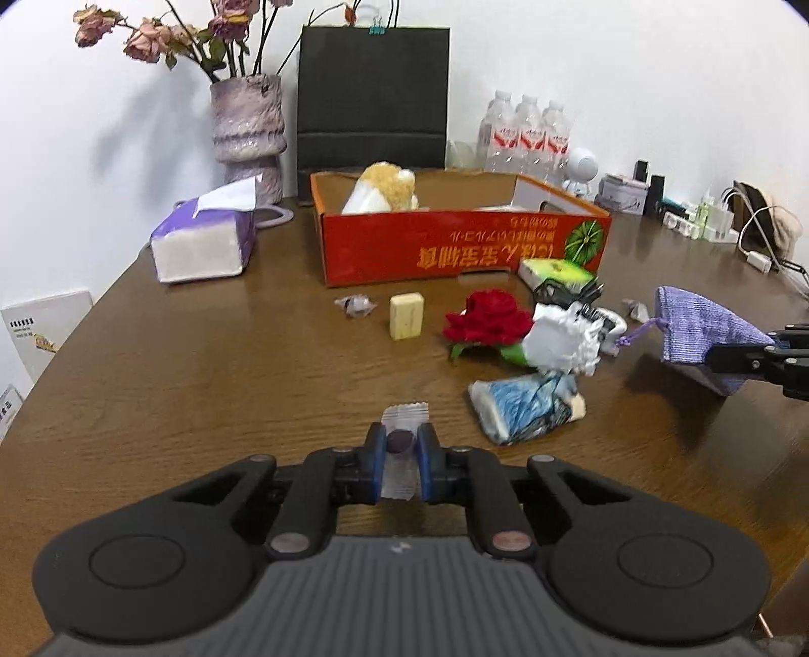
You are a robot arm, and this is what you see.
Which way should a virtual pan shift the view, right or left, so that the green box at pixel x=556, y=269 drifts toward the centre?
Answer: Right.
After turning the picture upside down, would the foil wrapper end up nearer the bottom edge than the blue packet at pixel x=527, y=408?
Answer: Yes.
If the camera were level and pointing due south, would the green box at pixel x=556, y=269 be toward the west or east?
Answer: West.
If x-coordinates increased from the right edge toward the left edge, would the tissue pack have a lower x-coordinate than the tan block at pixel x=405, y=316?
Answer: No.
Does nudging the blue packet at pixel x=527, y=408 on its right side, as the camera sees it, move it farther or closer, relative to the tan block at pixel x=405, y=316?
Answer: Closer.
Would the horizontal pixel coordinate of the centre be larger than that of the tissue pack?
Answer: Yes.
